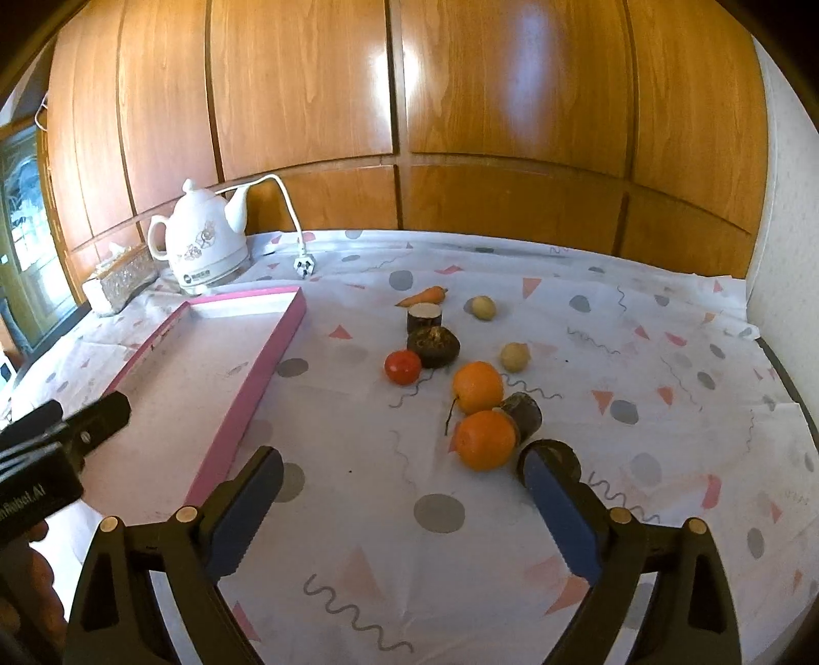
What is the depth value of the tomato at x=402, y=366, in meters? 0.249m.
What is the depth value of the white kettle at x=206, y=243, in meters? 0.401m.
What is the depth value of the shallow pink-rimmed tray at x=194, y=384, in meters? 0.256m.
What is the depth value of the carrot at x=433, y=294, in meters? 0.351m.
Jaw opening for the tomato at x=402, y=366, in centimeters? 2.9cm.
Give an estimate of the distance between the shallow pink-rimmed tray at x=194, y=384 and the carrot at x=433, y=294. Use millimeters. 273mm.
